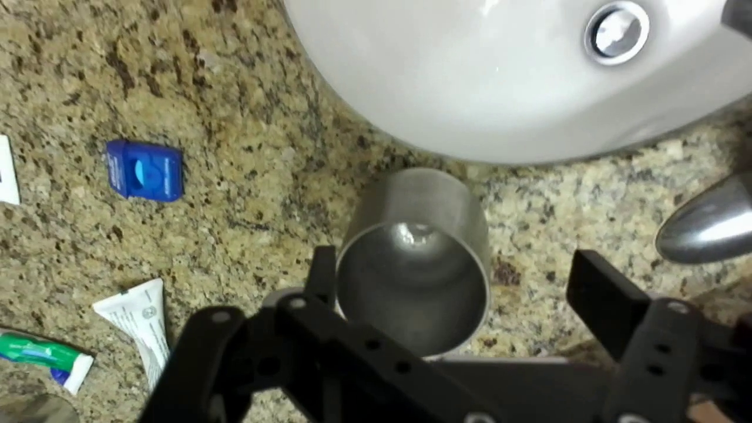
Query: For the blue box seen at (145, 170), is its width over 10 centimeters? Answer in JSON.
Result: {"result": false}
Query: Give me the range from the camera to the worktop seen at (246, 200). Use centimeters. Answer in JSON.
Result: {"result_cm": 33.3}
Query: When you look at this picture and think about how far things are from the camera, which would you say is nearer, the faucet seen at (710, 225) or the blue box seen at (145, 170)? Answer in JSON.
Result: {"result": "faucet"}
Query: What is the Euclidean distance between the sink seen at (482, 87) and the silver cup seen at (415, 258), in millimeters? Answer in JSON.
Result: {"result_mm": 124}
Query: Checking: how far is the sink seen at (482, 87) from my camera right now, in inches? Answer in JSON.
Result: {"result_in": 11.2}
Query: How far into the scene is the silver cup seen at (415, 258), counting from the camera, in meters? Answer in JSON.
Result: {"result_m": 0.304}
